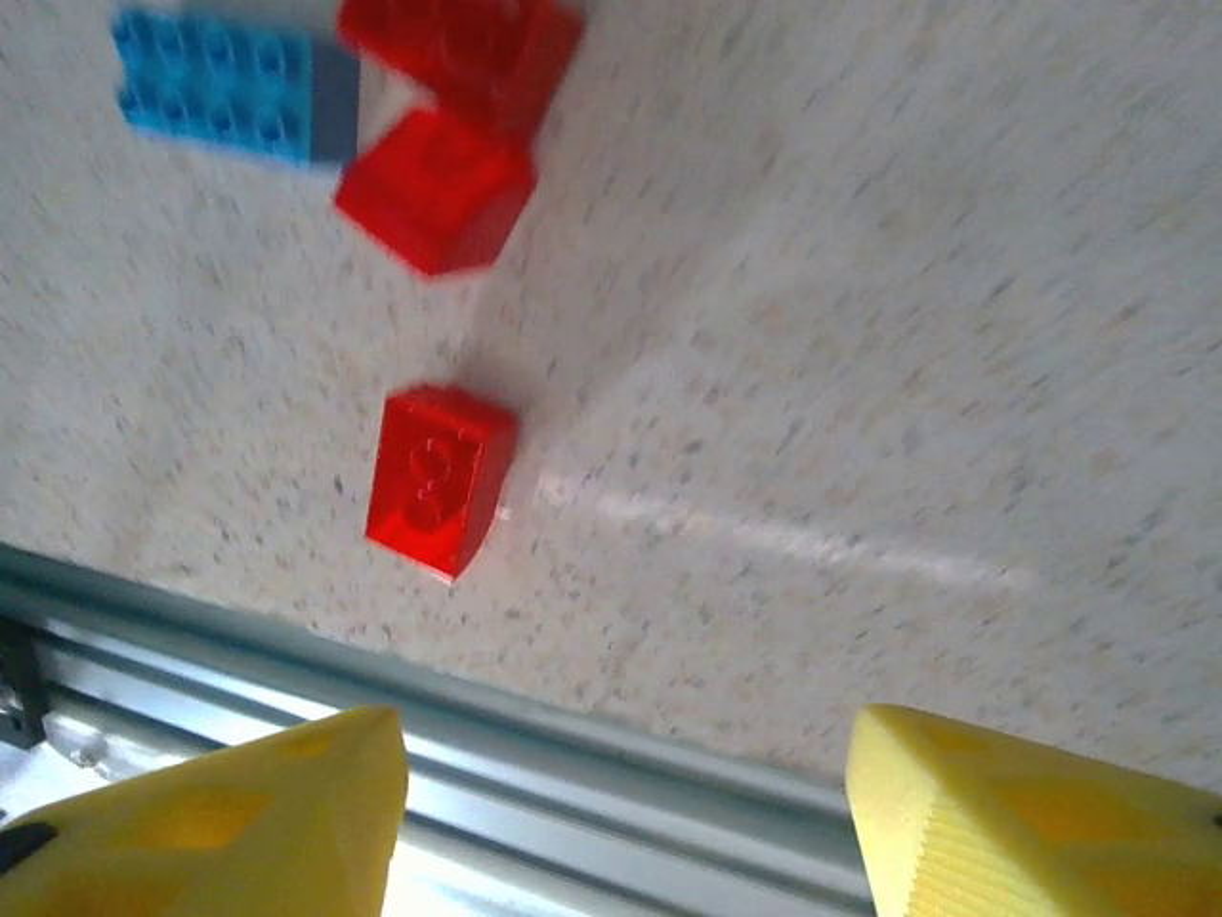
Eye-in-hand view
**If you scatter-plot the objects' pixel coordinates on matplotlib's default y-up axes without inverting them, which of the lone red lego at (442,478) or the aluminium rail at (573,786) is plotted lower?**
The lone red lego.

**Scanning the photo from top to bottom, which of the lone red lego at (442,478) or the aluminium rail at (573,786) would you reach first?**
The lone red lego.

